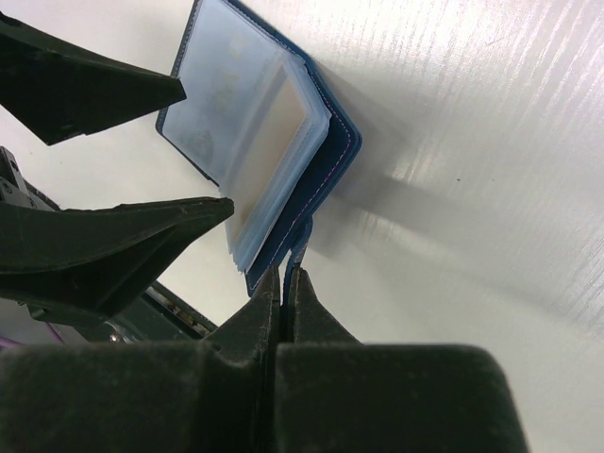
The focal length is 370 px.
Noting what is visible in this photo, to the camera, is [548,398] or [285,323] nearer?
[285,323]

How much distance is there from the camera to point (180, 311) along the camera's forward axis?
32.1cm

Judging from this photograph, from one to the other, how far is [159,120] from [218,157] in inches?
2.39

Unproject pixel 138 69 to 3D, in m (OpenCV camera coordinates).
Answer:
(-0.085, -0.082, 0.189)

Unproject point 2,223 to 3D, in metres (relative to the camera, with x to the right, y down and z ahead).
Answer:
(-0.080, -0.001, 0.097)

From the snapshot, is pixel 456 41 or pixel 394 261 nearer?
pixel 456 41

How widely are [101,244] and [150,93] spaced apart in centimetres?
11.2

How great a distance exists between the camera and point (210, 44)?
8.52 inches

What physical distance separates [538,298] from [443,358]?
0.527 ft

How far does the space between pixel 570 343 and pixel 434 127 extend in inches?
4.44

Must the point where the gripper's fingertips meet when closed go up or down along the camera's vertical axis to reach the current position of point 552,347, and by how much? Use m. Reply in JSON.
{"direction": "down", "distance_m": 0.034}

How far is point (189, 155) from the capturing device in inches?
9.79

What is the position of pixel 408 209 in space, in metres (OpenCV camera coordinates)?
(0.051, -0.009, 0.184)

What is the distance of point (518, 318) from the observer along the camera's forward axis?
0.170 meters

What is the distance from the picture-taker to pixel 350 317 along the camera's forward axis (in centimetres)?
22.2

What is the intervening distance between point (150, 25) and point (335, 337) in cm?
25.0

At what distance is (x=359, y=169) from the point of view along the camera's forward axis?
192 millimetres

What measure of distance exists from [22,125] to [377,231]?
394 mm

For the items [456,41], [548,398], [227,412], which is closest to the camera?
[227,412]

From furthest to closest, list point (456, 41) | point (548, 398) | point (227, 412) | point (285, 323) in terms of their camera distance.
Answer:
point (548, 398) → point (456, 41) → point (285, 323) → point (227, 412)

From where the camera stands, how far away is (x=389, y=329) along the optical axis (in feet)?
0.689

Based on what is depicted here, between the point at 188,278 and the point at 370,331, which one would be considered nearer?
the point at 370,331

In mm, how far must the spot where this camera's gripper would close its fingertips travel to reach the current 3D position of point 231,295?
139

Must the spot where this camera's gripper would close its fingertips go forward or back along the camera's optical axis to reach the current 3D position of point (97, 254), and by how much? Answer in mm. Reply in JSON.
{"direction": "back", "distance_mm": 28}

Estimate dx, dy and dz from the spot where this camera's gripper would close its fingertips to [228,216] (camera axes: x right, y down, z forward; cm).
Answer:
(-3.3, -2.6, 4.1)

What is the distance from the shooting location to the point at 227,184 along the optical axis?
0.750 feet

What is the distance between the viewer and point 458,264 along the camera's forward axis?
178 mm
